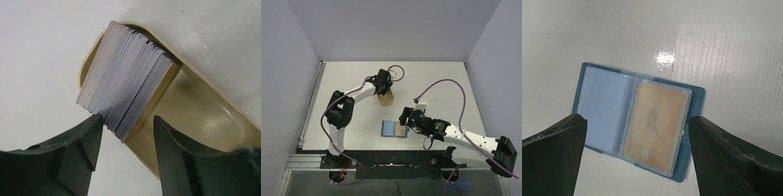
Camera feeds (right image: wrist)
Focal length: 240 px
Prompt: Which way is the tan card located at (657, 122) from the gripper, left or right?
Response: right

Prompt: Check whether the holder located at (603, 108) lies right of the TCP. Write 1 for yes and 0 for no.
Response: 0

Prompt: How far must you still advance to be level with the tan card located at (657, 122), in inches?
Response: 2.4 inches

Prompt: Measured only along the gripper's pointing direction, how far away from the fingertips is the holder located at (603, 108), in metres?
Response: 0.092 metres

